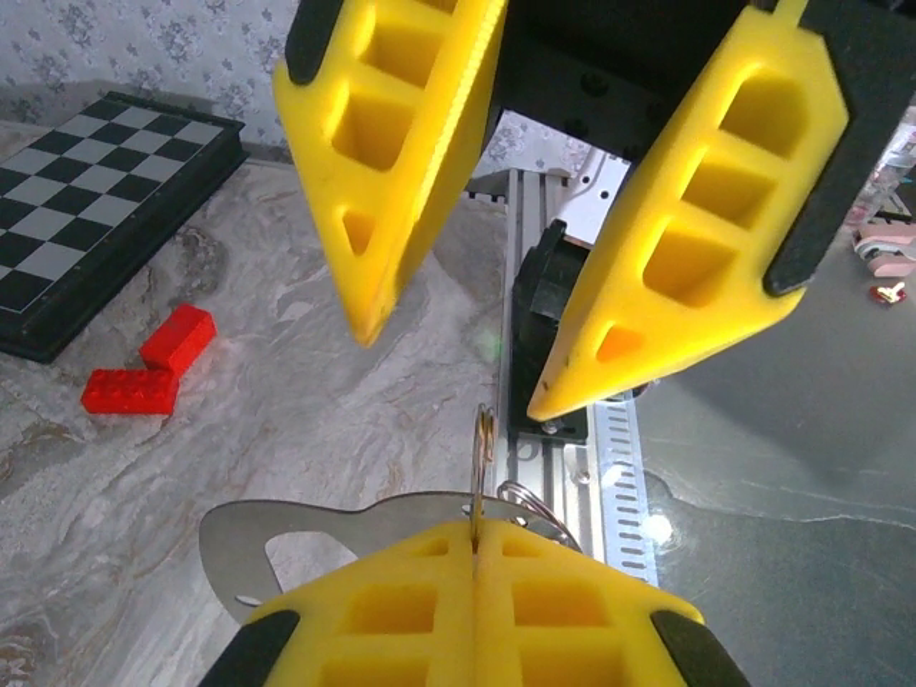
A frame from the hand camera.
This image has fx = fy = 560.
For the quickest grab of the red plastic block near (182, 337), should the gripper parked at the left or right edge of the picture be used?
Left.
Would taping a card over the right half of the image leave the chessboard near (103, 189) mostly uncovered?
Yes.
